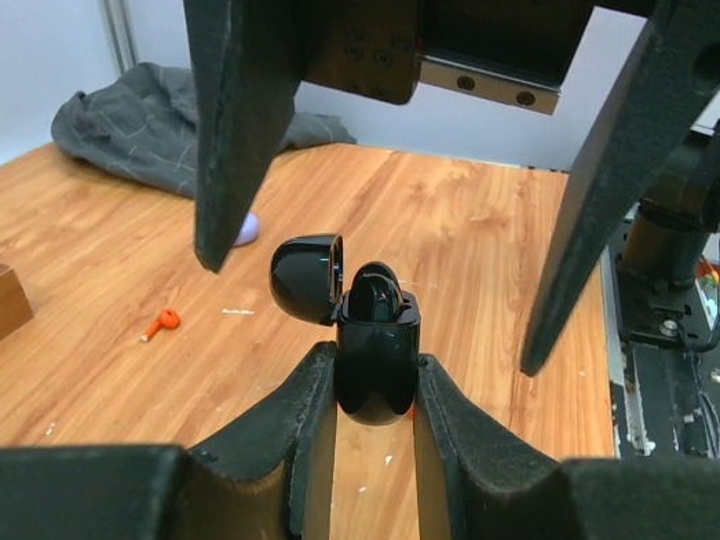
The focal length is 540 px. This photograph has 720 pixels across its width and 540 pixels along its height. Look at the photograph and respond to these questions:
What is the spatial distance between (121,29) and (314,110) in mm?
326

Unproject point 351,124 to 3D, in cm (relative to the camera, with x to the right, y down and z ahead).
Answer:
(-1.2, -22.1, 83.1)

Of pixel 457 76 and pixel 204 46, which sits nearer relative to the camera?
pixel 204 46

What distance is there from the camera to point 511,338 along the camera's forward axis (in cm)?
42.3

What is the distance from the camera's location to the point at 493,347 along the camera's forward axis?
1.356 feet

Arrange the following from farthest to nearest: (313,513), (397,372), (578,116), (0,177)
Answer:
(578,116)
(0,177)
(397,372)
(313,513)

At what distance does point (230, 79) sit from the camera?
13.6cm

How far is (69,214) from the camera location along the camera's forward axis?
57.9 centimetres

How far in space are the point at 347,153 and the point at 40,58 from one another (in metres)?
0.433

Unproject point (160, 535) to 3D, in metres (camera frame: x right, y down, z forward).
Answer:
(-0.014, 0.018, 0.036)

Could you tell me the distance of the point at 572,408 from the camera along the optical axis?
0.362 meters

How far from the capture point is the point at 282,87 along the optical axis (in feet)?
0.550

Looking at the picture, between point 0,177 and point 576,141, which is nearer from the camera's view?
point 0,177

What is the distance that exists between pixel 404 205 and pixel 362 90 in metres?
0.426

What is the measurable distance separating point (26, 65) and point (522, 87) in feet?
2.525

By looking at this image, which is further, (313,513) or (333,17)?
(333,17)

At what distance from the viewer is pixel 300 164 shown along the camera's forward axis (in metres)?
0.692

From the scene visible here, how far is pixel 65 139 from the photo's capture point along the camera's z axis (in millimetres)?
668

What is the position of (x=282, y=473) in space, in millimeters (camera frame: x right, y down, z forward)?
(-10, 25, 66)

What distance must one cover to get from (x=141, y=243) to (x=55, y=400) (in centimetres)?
20.2

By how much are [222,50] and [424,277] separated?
14.71 inches

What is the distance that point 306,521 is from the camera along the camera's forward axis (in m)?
0.080

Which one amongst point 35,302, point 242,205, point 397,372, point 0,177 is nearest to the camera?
point 397,372
